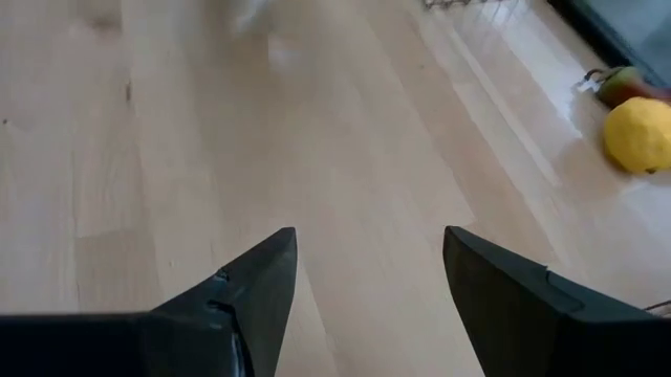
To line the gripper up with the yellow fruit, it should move 0.240 meters right and 0.004 meters up.
